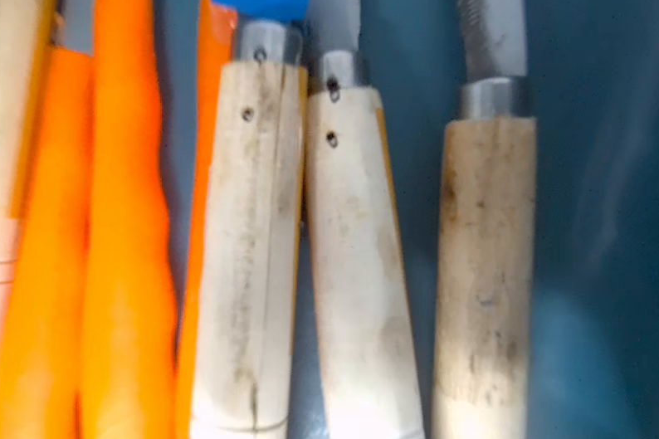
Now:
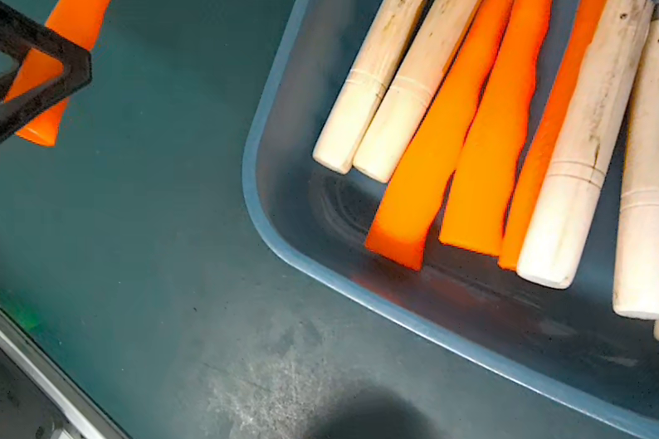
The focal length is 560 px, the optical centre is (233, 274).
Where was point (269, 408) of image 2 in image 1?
out of view
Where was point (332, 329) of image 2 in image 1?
out of view
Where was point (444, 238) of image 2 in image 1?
out of view
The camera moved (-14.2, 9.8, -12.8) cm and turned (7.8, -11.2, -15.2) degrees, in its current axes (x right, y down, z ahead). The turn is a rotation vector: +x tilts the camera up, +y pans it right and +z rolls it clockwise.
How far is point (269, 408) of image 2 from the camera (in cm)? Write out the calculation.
Match in image 1: out of view, so can't triangulate
Estimated depth ≈ 35.2 cm
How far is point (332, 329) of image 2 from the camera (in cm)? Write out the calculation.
Match in image 1: out of view, so can't triangulate
Estimated depth ≈ 33.9 cm
